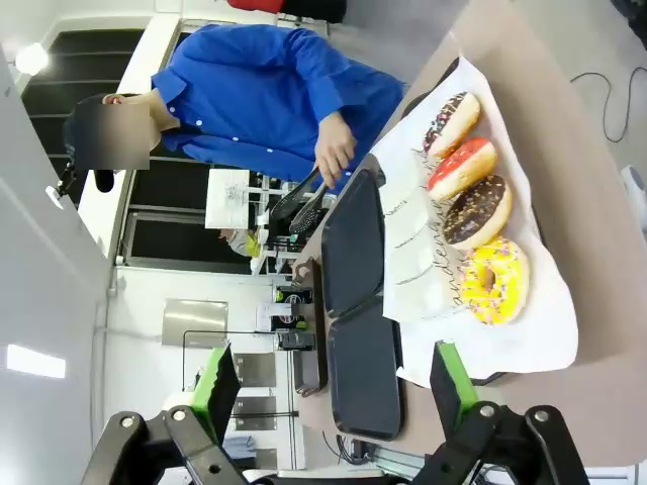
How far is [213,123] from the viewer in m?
0.84

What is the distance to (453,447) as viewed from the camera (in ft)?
0.26

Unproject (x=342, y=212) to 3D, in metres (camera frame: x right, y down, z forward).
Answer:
(0.043, -0.089, 0.877)

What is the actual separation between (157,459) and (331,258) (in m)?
0.84

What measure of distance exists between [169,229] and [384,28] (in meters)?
2.60

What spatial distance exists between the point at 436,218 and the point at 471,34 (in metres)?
0.28

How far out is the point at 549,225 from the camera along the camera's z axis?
32.0 centimetres

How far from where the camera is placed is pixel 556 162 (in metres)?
0.31

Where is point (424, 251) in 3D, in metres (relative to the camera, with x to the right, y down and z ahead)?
(0.121, 0.002, 0.434)

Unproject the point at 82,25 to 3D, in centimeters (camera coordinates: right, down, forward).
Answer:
(-294.0, -272.5, 313.6)

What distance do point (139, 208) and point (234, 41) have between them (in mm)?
2951

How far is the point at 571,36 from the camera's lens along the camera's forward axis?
103.8cm

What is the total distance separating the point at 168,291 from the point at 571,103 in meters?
2.91

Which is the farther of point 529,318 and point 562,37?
point 562,37

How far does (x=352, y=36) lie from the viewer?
9.781 ft

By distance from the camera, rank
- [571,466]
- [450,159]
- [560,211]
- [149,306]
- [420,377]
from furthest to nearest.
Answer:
[149,306]
[420,377]
[450,159]
[560,211]
[571,466]

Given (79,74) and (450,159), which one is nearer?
(450,159)

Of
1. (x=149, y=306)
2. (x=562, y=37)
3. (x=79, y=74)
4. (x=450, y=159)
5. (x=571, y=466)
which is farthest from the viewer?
(x=79, y=74)

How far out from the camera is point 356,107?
2.713 feet

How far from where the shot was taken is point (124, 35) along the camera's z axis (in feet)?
11.20

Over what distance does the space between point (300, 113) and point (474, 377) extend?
2.331ft

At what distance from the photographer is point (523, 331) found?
323 millimetres
